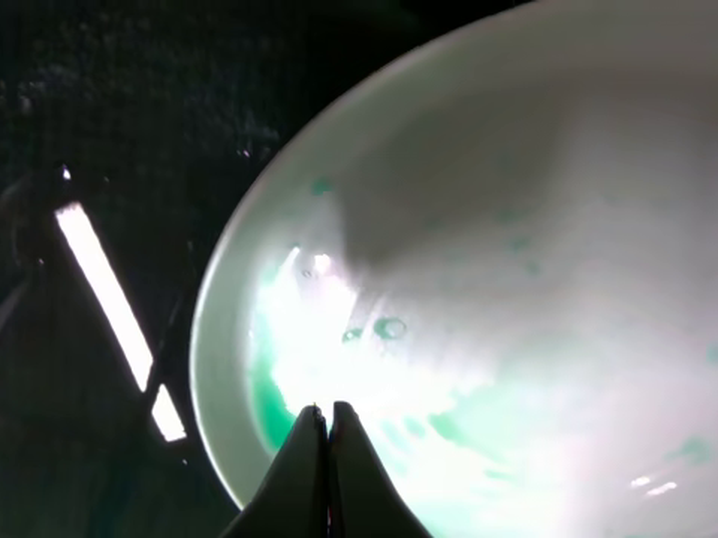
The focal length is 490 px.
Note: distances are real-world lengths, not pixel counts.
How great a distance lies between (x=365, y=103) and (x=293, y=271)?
0.043 metres

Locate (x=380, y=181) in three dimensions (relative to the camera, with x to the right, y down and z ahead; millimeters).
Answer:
(5, -20, 113)

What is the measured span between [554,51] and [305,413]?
86 mm

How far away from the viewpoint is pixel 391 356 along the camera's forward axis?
129 mm

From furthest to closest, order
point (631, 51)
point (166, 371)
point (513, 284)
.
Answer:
1. point (166, 371)
2. point (513, 284)
3. point (631, 51)

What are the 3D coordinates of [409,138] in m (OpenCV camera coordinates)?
(0.011, -0.029, 0.109)

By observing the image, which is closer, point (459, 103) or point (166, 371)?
point (459, 103)

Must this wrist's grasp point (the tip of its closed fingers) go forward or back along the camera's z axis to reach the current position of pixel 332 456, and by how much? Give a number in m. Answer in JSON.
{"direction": "back", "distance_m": 0.023}

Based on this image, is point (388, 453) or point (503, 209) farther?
point (388, 453)

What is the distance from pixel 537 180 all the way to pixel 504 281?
0.083ft

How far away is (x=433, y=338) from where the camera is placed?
12.7 centimetres

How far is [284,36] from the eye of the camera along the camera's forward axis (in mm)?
114

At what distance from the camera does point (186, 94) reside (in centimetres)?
11.6

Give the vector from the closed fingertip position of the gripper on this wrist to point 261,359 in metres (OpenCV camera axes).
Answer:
(-0.018, -0.010, 0.035)

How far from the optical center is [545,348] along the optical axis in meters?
0.127

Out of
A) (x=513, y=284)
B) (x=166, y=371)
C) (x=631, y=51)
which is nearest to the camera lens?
(x=631, y=51)

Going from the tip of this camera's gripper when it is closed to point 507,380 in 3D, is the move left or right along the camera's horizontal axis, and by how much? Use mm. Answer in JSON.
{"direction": "right", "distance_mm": 47}

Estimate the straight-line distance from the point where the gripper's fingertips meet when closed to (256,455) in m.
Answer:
0.053

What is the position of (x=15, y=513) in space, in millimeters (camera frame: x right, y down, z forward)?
(-116, 83, 153)

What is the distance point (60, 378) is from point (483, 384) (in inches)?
4.82

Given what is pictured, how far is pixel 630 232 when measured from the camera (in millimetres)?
116

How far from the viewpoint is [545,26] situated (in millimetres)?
98

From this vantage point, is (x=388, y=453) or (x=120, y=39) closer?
(x=120, y=39)

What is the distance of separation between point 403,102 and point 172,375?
0.102 meters

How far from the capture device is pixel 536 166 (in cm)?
11.1

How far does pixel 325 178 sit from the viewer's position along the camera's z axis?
0.113 meters

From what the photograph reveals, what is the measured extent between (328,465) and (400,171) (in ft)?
0.219
